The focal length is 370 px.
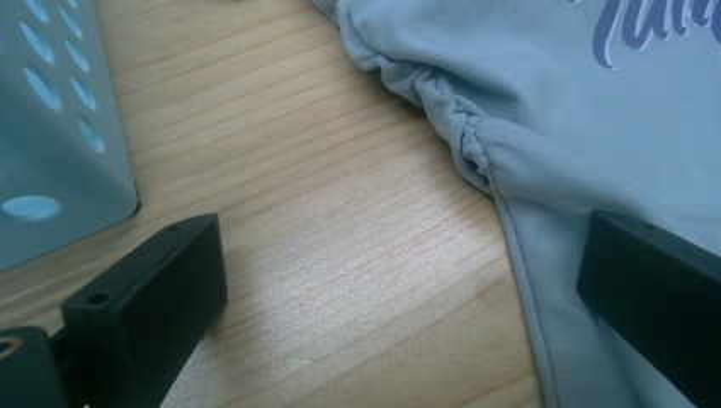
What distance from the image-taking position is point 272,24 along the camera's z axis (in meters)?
0.143

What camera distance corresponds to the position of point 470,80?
10.3cm

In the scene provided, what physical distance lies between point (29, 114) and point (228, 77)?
0.226 feet

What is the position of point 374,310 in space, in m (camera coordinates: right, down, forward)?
(0.004, 0.028, 0.098)

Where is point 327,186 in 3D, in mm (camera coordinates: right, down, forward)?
(-10, -6, 113)

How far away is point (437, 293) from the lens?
10.0cm

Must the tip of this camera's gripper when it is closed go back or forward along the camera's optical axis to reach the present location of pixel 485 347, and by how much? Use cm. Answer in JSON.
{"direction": "back", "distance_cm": 1.9}

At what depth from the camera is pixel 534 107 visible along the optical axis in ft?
0.338

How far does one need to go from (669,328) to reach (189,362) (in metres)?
0.104

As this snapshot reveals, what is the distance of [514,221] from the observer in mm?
99

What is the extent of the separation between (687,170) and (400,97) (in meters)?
0.086

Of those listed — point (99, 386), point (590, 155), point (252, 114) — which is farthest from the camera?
point (252, 114)

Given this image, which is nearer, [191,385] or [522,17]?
[191,385]

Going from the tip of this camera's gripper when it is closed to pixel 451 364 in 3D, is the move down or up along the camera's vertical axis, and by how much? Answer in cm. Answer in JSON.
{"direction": "down", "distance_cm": 3.3}

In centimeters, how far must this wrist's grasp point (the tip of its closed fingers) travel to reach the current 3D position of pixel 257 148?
5.0

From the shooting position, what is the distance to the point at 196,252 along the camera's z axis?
0.075m

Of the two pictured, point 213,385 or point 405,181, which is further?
point 405,181

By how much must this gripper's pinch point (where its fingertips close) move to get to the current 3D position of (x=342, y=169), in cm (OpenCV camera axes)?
(-1.5, -1.8, 0.2)

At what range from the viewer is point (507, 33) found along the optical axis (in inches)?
4.60

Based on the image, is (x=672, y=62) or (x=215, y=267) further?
(x=672, y=62)

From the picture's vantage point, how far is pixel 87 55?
111 millimetres

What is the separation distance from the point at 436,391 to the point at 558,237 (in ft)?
0.160

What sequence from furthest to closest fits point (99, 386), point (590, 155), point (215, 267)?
point (590, 155) → point (215, 267) → point (99, 386)

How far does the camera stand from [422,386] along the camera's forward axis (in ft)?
0.297

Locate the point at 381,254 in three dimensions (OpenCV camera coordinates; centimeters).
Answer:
(0.6, 1.4, 10.5)

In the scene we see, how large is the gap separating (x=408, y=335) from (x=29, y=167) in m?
0.093

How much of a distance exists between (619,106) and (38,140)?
150 mm
